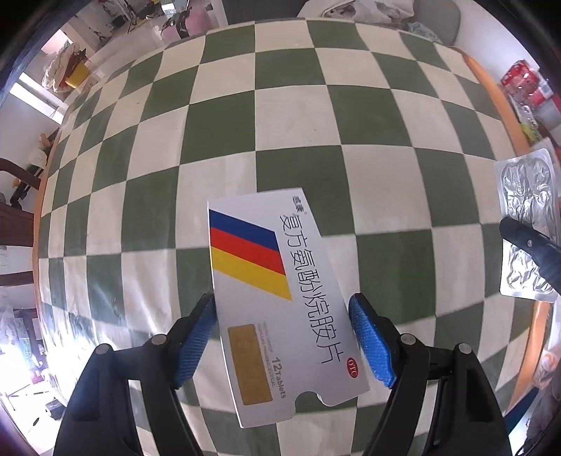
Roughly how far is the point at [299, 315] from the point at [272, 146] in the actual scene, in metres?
0.164
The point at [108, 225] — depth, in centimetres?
20.8
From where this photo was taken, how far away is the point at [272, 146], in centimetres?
20.2
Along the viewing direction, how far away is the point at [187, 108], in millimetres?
218
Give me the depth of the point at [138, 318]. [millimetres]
191
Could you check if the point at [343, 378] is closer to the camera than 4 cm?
Nope.
